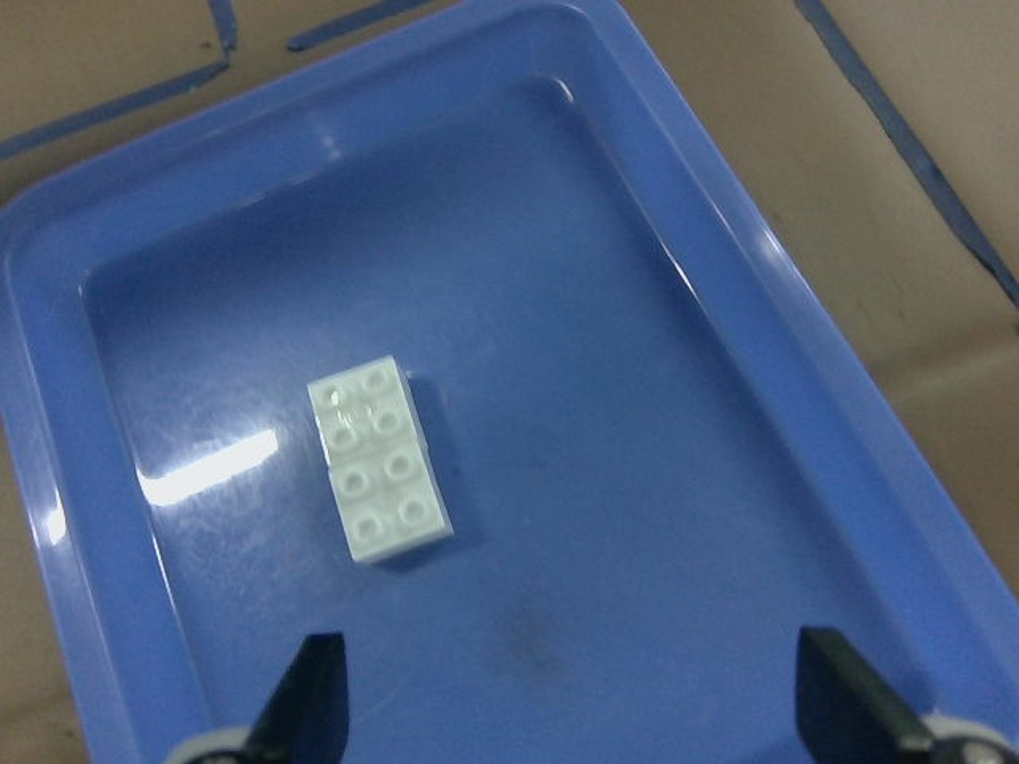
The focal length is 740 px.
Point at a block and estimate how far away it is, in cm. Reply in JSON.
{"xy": [387, 494], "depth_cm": 24.5}
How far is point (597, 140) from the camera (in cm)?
30.0
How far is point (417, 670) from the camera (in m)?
0.247
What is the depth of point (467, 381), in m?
0.277
